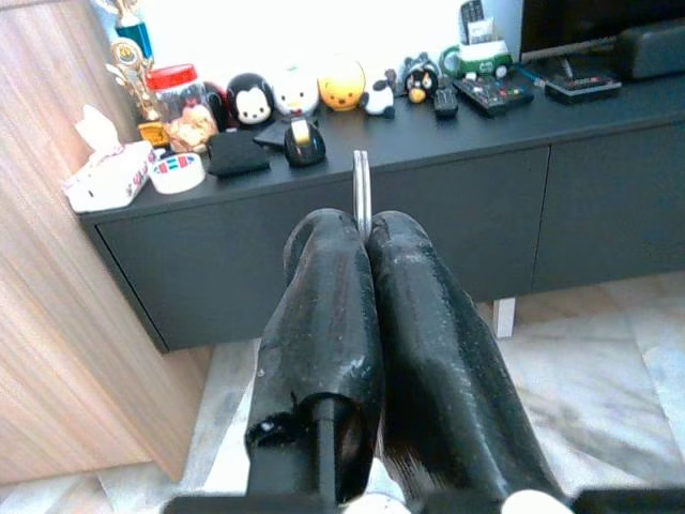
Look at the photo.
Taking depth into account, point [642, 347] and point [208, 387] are 102 centimetres apart.
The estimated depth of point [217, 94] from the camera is 93 centimetres.
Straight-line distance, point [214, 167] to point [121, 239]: 20 centimetres.
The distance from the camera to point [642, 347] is 93 centimetres.
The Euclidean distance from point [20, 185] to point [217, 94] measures 45 centimetres.
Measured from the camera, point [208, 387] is 107 centimetres away.
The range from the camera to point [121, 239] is 73 centimetres.
